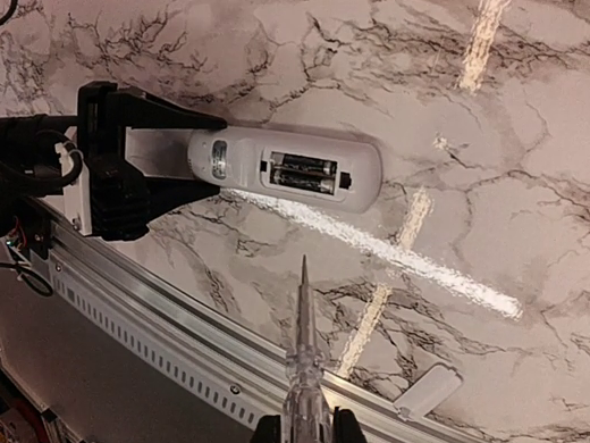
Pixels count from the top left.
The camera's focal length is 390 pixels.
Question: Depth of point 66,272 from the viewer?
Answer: Around 43.1 cm.

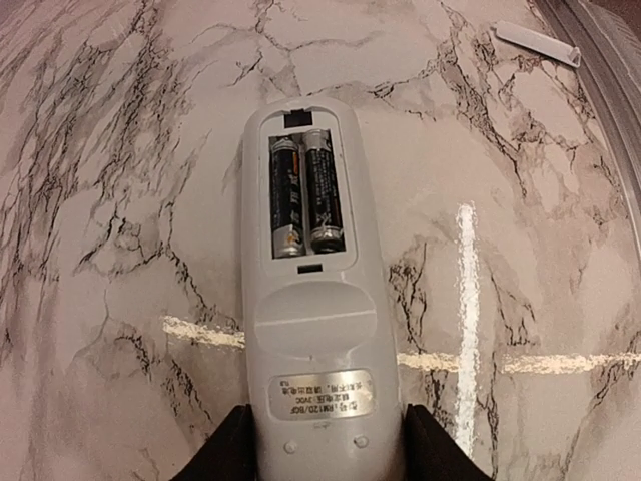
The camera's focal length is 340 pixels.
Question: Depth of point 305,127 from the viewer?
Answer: Around 11.5 cm.

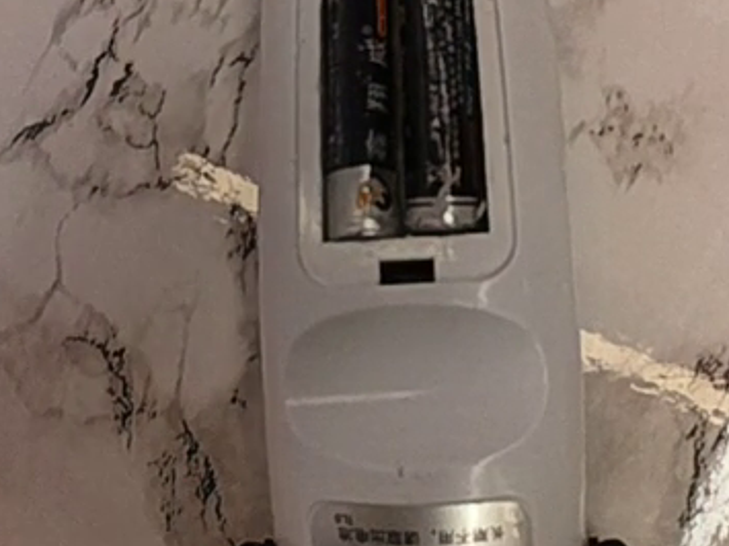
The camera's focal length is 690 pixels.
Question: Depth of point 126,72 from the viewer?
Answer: Around 12.0 cm.

